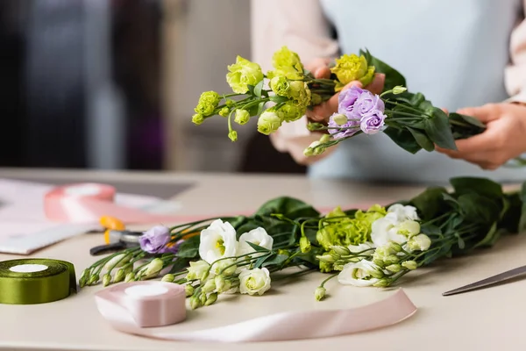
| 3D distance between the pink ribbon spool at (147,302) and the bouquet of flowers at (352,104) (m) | 0.292 |
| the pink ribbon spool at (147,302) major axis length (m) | 0.086 |
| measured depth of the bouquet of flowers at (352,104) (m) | 1.146 |
